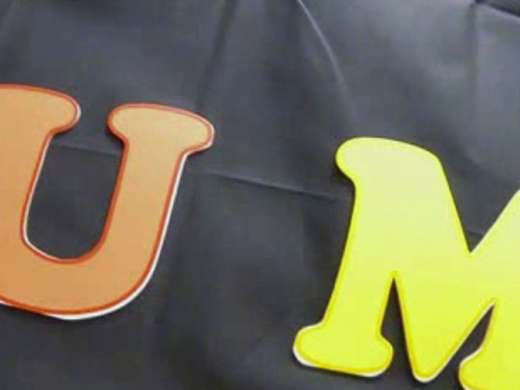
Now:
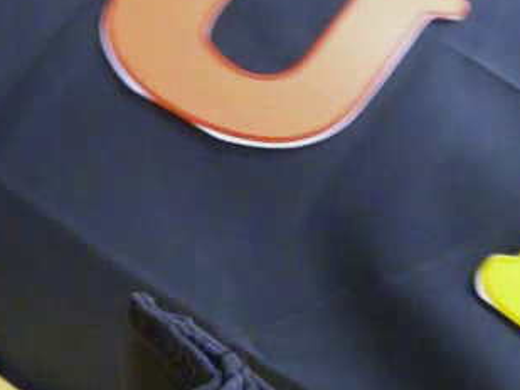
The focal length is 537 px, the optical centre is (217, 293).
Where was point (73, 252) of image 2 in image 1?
out of view
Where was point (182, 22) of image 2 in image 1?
[5, 232]
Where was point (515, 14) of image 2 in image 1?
[256, 112]
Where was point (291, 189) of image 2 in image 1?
[133, 336]
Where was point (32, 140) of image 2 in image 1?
out of view
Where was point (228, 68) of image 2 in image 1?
[51, 261]
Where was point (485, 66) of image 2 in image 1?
[241, 178]
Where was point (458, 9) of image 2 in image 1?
[206, 136]
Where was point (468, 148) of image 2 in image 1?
[248, 258]
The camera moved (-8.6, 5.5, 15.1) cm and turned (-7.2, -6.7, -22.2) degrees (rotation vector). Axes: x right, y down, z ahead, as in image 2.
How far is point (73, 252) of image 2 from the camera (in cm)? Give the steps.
Same point in image 1: out of view, so can't triangulate
Depth ≈ 47.3 cm
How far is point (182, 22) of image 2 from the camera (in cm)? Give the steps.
Same point in image 1: (5, 232)
Lens distortion: too large to triangulate
Depth ≈ 43.6 cm
